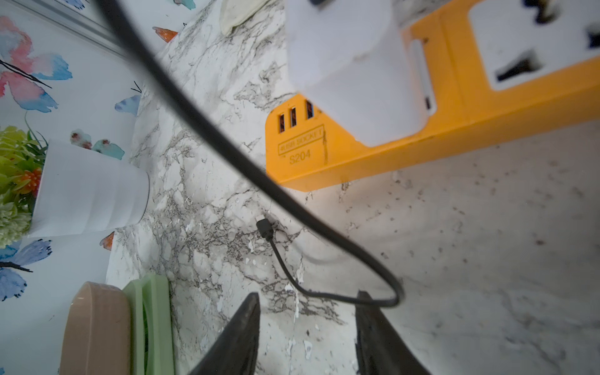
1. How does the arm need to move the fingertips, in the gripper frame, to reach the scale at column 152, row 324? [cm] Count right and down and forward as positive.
(-16.0, 13.5, 7.5)
